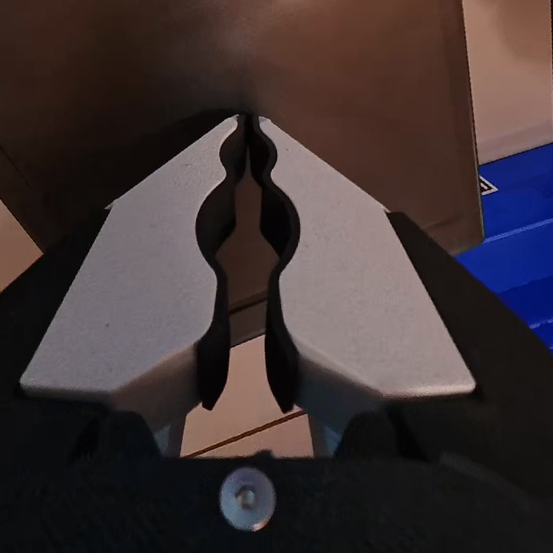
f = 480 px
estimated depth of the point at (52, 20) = 11.3 cm.
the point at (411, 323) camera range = 7.8 cm.
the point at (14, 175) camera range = 14.2 cm.
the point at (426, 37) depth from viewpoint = 14.2 cm.
